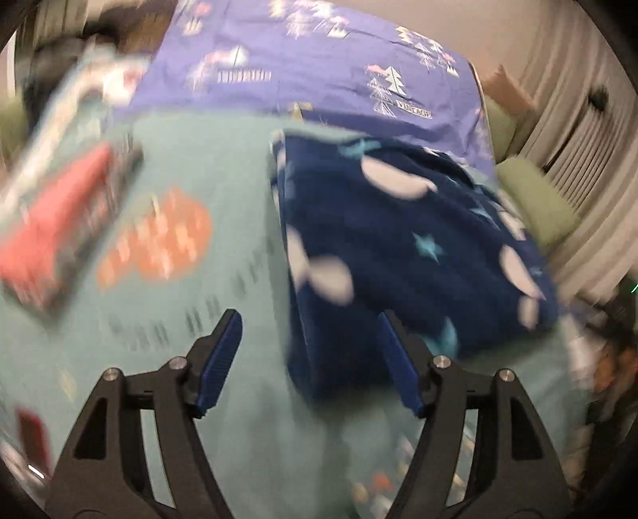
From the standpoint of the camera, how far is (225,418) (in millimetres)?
116

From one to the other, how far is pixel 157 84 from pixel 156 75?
6.8 cm

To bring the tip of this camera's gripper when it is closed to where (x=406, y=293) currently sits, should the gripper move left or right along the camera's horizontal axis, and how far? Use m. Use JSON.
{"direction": "right", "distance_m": 0.061}

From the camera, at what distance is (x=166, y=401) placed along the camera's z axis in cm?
5.2

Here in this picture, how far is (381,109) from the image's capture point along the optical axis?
2.112 ft

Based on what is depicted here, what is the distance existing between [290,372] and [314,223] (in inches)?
3.94

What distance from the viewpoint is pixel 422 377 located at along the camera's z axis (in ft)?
0.215

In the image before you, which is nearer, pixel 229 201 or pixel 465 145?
pixel 229 201

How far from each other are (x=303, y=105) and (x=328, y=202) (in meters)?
0.480

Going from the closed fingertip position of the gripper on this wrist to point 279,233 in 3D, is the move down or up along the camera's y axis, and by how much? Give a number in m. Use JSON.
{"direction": "up", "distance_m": 0.051}

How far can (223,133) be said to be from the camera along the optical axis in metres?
0.334

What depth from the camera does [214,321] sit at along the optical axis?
15.2 centimetres

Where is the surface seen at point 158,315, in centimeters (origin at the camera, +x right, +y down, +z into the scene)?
(-11.2, 4.7, 15.3)

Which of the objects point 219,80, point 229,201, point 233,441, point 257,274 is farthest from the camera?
point 219,80

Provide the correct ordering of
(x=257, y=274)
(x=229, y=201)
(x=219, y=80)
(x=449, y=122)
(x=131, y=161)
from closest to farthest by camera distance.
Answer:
(x=257, y=274) < (x=229, y=201) < (x=131, y=161) < (x=219, y=80) < (x=449, y=122)

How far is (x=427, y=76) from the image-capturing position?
0.762 m

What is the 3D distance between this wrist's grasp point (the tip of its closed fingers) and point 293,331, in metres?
0.032

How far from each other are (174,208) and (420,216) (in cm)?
23.8

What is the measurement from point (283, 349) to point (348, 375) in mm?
47

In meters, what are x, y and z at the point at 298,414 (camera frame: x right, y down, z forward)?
(-0.006, 0.098, 0.124)

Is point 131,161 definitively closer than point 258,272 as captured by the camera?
No

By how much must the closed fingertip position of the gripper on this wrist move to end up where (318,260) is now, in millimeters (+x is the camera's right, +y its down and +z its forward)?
(6, -30, 20)

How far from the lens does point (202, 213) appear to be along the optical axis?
218 mm

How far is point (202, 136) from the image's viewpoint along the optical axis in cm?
33.1

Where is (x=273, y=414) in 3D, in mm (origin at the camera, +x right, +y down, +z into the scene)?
(-21, 97, 122)

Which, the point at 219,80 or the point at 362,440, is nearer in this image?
the point at 362,440

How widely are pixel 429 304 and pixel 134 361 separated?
0.208m
